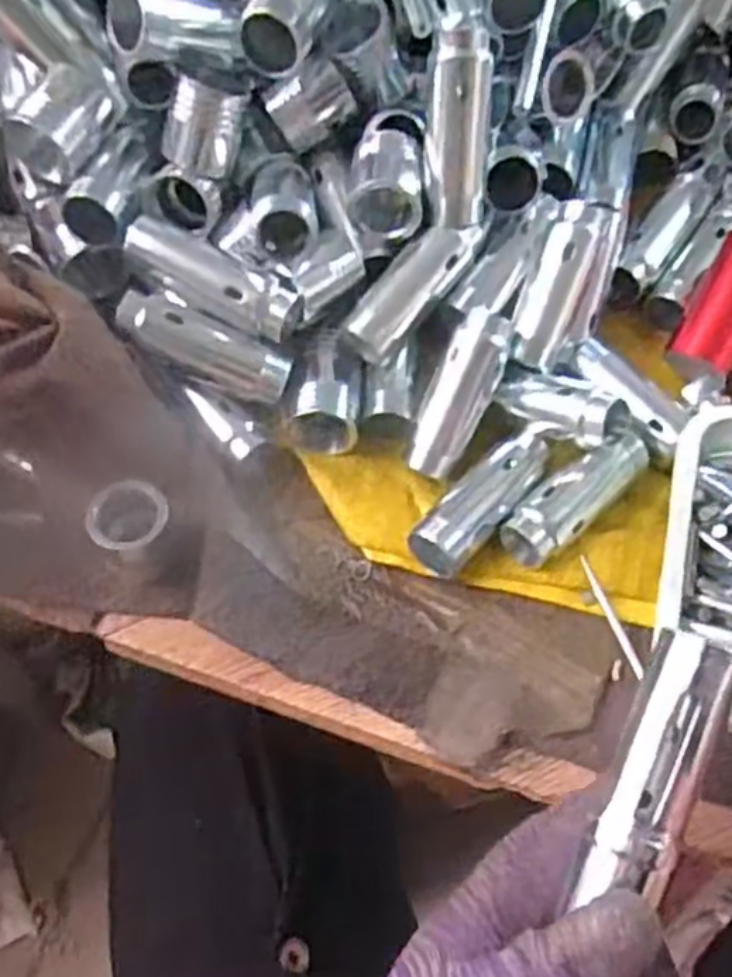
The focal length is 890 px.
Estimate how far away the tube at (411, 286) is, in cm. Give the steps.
Edge pixels: (478, 225), (357, 353)
Real size ≈ 7.4 cm
Apparent size = √((478 - 357)² + (353 - 225)²) = 176 px
Depth = focal length · real size / apparent size = 890 · 7.4 / 176 = 37.4 cm
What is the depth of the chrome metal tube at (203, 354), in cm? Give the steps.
Edge pixels: (116, 310), (286, 386)
Real size ≈ 7.5 cm
Apparent size = √((286 - 116)² + (386 - 310)²) = 186 px
Depth = focal length · real size / apparent size = 890 · 7.5 / 186 = 35.9 cm
